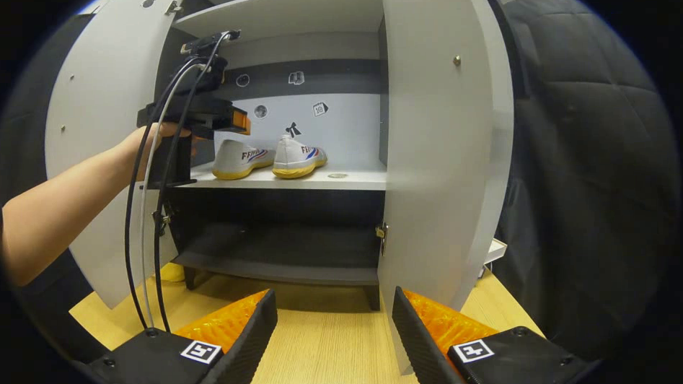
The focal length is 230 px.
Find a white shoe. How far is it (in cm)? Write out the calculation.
Position in the image: (300, 157)
Endpoints: (275, 152), (314, 168)
Span in pixels = sqrt((314 - 275)^2 + (168 - 152)^2) = 42 px
Actual span ≈ 7.0 cm
Depth = focal length * actual span / span in pixels = 230 * 7.0 / 42 = 38.3 cm
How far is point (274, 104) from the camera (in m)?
0.562
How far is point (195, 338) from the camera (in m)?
0.073
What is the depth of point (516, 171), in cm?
77.1
